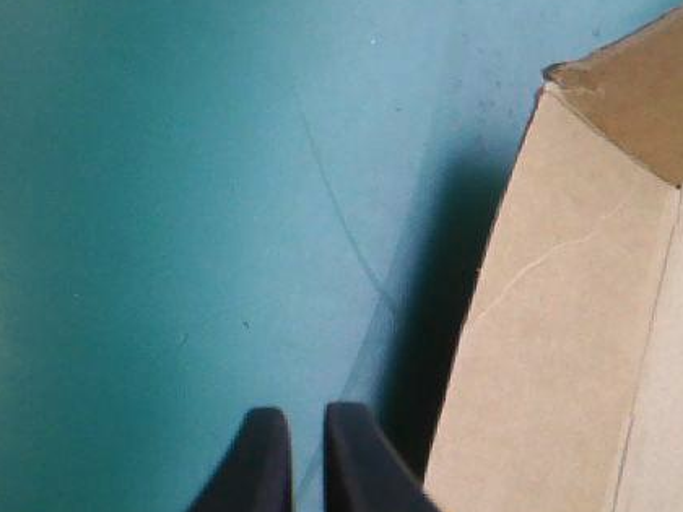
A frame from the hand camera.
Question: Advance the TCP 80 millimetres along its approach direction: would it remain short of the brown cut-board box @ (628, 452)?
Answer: yes

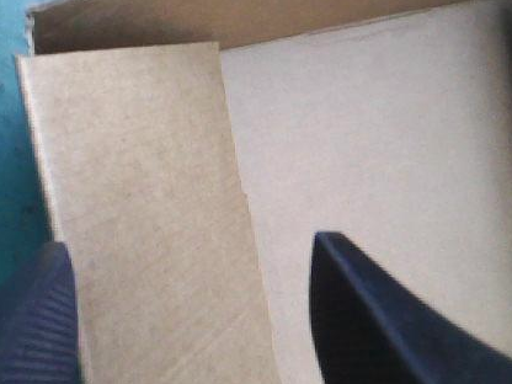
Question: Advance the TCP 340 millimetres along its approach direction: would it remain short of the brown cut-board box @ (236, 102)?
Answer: no

